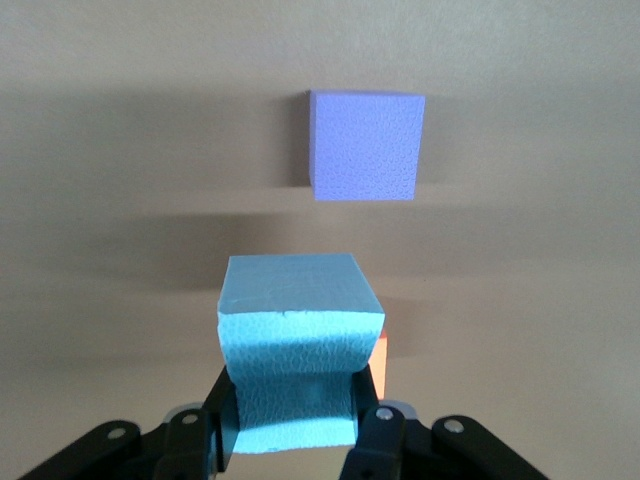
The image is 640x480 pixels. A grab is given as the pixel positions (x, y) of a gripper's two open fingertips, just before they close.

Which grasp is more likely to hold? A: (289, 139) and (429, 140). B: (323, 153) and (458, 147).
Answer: A

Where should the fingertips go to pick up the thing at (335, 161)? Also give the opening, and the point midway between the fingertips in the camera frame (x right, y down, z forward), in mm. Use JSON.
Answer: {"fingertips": [[296, 141], [422, 141]], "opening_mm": 80, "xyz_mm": [23, -63, 241]}

